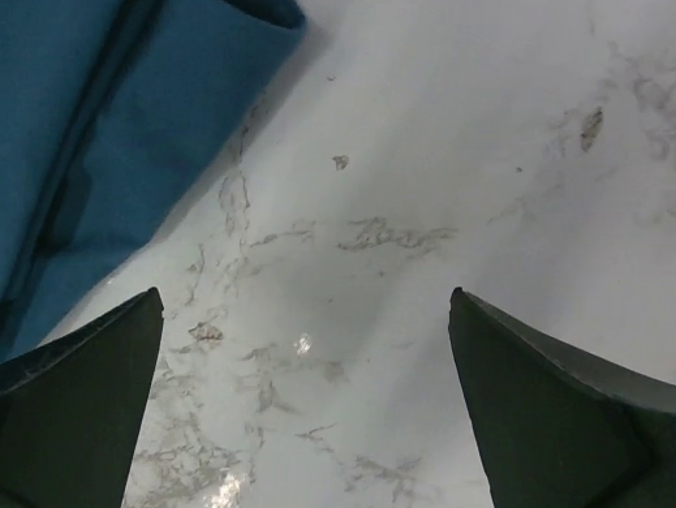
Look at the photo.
1. Depth of pixel 519,192 from the viewer, in inches?
6.7 in.
2. How far does pixel 29,14 lie from the point of view of this shot, in inches?
5.5 in.
3. Let me know the depth of pixel 31,89. Give it in inches.
5.7 in.
